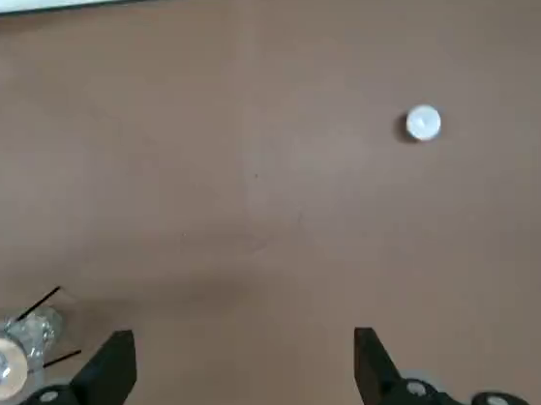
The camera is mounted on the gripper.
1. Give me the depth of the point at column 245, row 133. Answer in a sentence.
The point at column 245, row 133 sits 61.4 centimetres from the camera.
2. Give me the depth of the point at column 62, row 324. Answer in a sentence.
The point at column 62, row 324 sits 63.5 centimetres from the camera.
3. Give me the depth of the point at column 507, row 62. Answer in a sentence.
The point at column 507, row 62 sits 59.9 centimetres from the camera.
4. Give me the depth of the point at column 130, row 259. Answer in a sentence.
The point at column 130, row 259 sits 62.7 centimetres from the camera.
